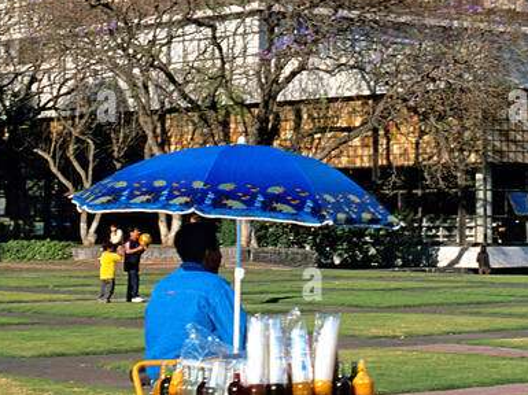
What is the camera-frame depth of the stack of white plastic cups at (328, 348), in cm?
776.6
